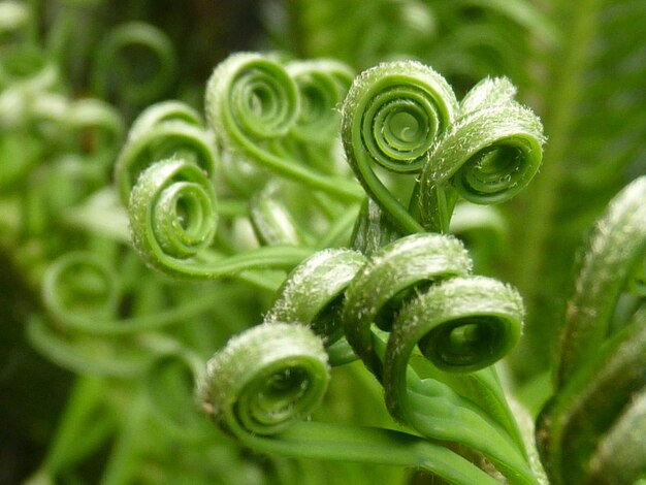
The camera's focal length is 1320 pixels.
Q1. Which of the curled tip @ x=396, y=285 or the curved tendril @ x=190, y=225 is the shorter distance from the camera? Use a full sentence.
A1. Of the curved tendril @ x=190, y=225 and the curled tip @ x=396, y=285, the one nearer the lens is the curled tip.

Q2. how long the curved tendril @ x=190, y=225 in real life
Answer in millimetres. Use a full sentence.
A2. Measured end to end, the curved tendril @ x=190, y=225 is approximately 28mm.

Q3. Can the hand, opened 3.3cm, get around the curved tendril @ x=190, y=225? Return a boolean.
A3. True

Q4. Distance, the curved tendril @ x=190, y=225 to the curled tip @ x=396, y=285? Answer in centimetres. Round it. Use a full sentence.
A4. The estimated distance from the curled tip @ x=396, y=285 to the curved tendril @ x=190, y=225 is 5cm.

